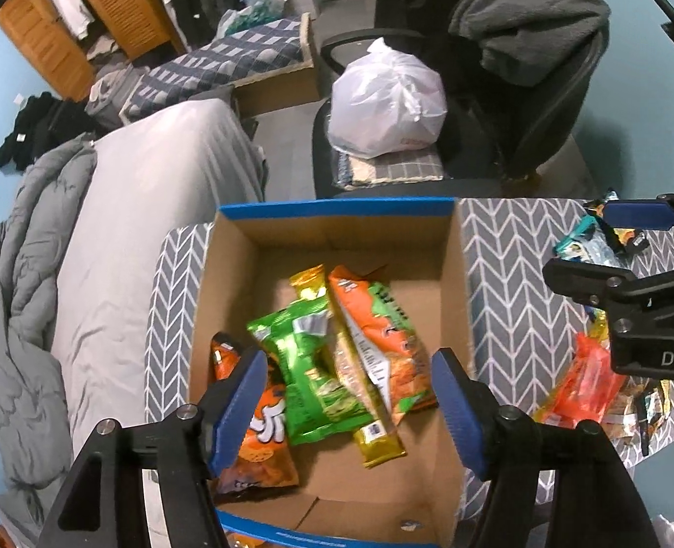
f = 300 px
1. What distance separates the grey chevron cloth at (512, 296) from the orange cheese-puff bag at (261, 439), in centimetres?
Approximately 29.5 centimetres
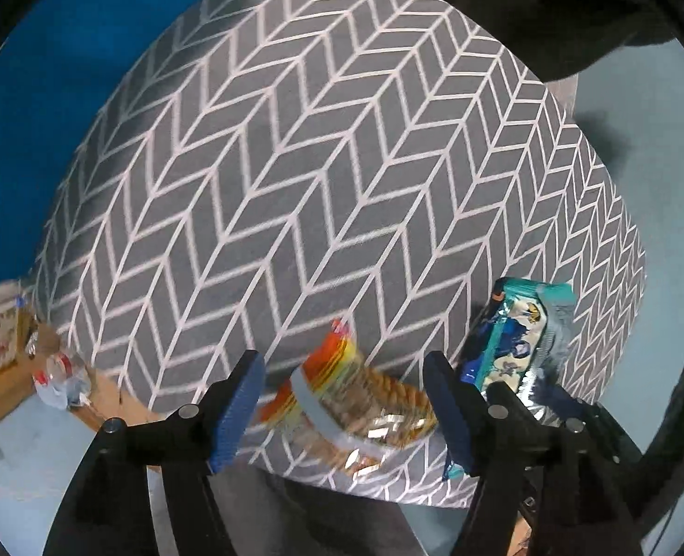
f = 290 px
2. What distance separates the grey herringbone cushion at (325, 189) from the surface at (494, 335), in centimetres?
Approximately 12.8 centimetres
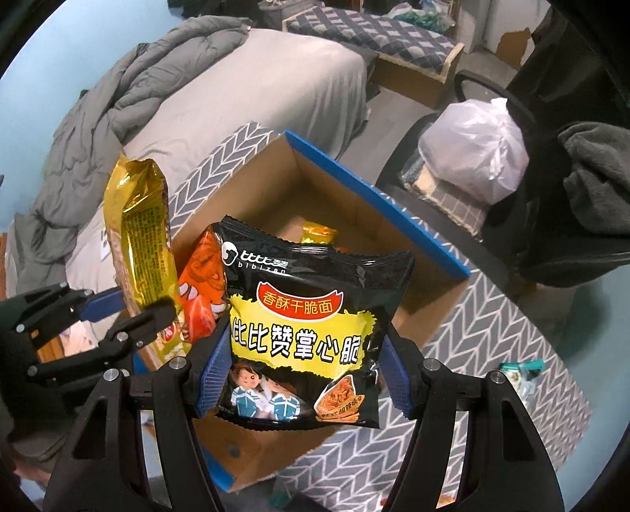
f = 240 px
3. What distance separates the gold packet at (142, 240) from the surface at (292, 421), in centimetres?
Approximately 12.2 centimetres
